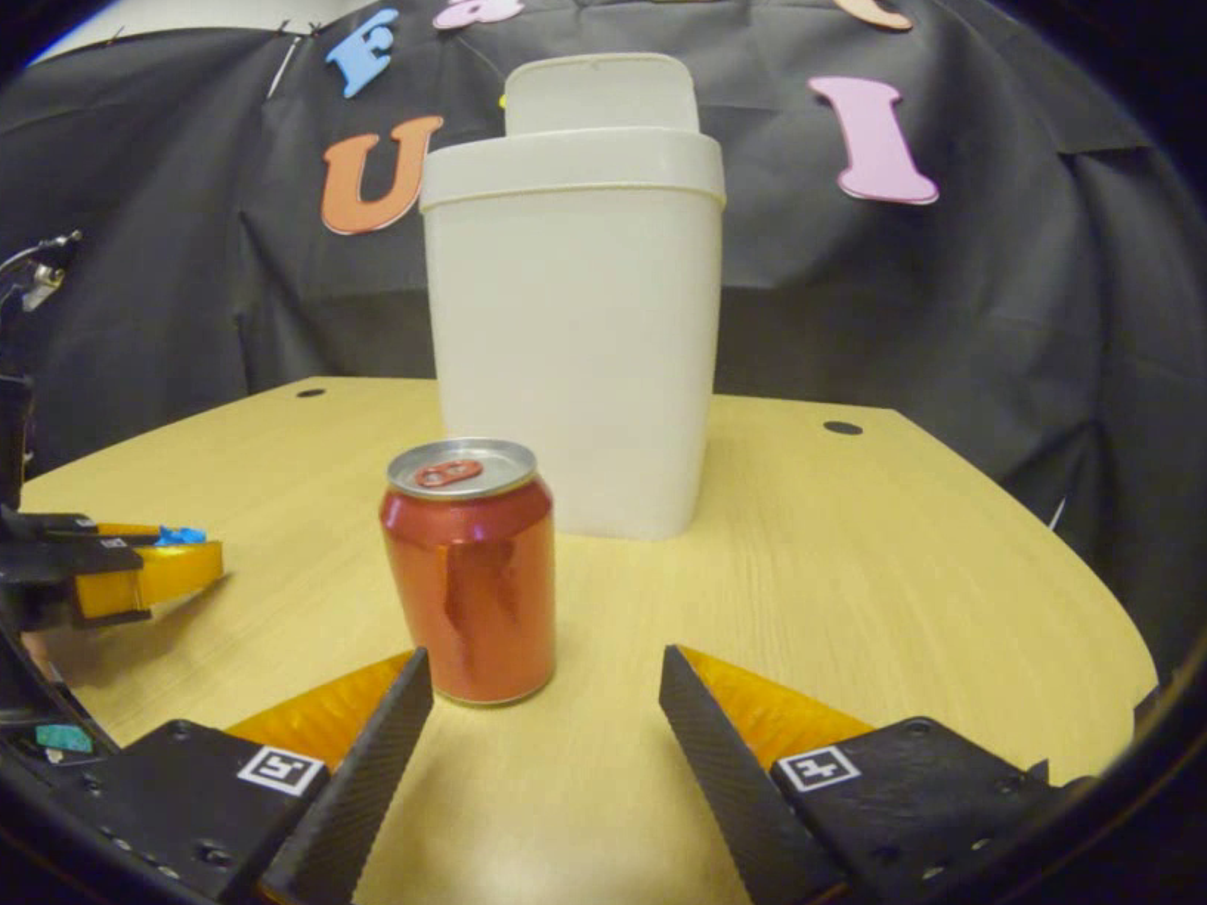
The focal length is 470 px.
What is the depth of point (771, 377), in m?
0.68
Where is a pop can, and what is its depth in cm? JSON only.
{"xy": [469, 498], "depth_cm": 15.3}
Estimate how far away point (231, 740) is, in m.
0.07
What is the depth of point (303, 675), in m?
0.18
